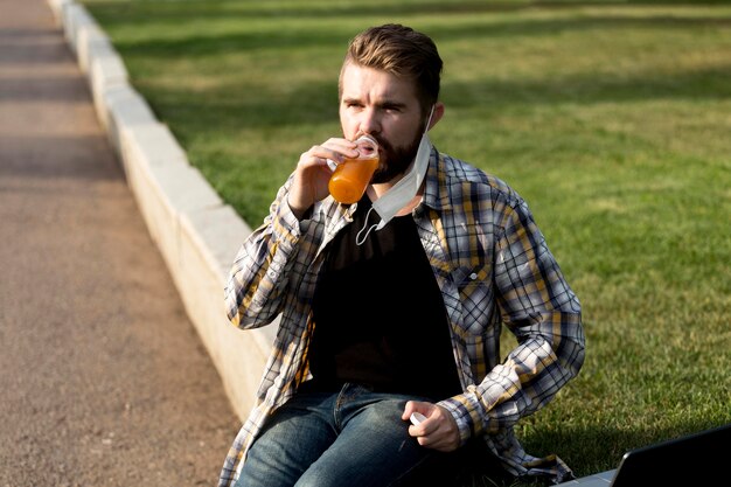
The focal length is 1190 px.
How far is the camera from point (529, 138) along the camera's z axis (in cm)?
886

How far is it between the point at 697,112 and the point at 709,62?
293 centimetres

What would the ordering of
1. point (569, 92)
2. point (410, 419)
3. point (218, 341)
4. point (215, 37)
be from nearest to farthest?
point (410, 419) → point (218, 341) → point (569, 92) → point (215, 37)

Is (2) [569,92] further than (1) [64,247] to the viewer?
Yes

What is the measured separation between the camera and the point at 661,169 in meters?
7.66

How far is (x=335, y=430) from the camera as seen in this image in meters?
3.18

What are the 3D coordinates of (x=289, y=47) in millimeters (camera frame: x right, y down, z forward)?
(-942, -2417, 14688)

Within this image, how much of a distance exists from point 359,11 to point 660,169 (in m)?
12.0

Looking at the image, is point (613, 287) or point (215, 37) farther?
point (215, 37)

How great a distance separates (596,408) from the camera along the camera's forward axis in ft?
13.4

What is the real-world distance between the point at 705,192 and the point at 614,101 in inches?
137

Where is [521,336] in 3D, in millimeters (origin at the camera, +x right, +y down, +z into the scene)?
(411, 247, 3146)

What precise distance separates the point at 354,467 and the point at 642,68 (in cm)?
990

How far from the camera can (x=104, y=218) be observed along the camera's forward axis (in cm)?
788

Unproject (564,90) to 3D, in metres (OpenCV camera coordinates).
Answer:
(1.84, -1.42, 11.03)

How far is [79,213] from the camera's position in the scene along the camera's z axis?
7.99m

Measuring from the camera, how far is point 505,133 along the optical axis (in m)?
9.08

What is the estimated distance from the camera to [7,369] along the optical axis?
5316mm

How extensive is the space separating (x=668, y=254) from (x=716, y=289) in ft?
1.91

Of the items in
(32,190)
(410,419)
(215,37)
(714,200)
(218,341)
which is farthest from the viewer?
(215,37)

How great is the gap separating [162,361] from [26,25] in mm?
15749

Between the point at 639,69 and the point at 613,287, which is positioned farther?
the point at 639,69

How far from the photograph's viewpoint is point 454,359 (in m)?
3.16
